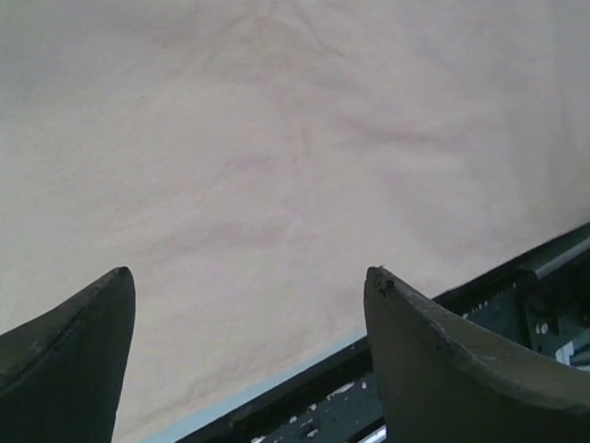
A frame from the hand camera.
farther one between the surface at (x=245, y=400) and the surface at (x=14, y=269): The surface at (x=245, y=400).
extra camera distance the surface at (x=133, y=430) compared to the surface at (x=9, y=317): 4.1 cm.
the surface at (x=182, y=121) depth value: 31.8 cm.
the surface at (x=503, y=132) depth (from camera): 47.6 cm.
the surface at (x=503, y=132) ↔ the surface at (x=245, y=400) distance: 31.6 cm.
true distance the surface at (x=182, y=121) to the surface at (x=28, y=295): 13.3 cm.
